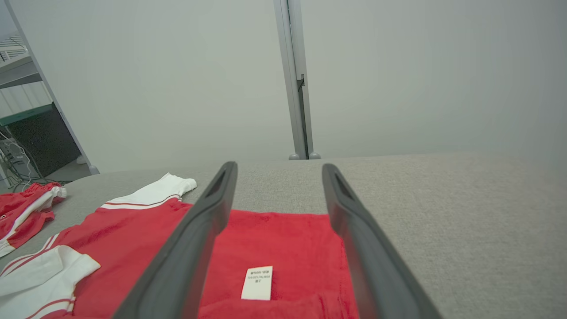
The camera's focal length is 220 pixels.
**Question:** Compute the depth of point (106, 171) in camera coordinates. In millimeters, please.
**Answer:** Approximately 1009 mm.

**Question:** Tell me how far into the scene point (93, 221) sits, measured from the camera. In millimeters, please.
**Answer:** Approximately 327 mm.

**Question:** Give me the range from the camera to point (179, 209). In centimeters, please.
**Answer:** Approximately 32.0 cm.

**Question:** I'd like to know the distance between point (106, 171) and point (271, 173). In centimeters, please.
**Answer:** Approximately 101.3 cm.

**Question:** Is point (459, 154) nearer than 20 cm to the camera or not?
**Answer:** No.

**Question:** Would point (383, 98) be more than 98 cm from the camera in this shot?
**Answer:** No.

